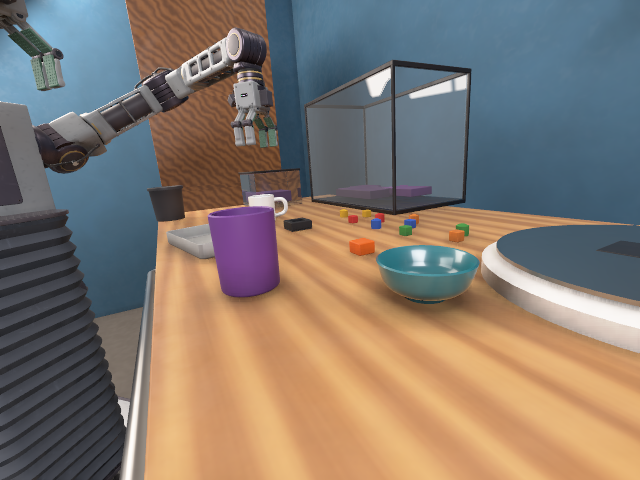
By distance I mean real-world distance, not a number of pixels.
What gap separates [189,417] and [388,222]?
1.953ft

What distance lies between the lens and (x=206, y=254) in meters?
0.505

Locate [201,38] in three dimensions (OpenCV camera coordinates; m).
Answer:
(-0.586, -0.997, 1.478)

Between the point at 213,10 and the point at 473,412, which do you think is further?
the point at 213,10

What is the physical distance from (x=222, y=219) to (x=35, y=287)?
2.036 feet

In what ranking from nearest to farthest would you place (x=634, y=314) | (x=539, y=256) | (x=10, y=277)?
1. (x=634, y=314)
2. (x=539, y=256)
3. (x=10, y=277)

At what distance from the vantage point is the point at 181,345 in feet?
0.843

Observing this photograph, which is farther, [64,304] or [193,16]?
[193,16]

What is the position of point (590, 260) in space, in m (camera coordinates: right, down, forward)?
(0.265, 0.020, 0.293)

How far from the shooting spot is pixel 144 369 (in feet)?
1.333

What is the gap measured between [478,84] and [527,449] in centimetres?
148.1

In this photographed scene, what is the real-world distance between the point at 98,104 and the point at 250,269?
2526 millimetres

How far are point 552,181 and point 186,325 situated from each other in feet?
4.281

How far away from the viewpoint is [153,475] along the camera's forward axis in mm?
146

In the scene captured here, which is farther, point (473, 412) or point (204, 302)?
point (204, 302)

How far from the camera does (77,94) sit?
2.054 m

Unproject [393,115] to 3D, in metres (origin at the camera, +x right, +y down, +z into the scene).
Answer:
(0.179, -0.304, 0.729)

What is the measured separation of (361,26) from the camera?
186.0cm

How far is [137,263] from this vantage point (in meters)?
2.407

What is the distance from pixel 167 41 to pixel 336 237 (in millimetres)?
1456

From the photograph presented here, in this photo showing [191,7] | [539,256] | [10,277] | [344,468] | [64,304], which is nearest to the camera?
[344,468]

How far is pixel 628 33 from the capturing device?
0.864 meters

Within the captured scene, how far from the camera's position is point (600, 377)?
187 mm
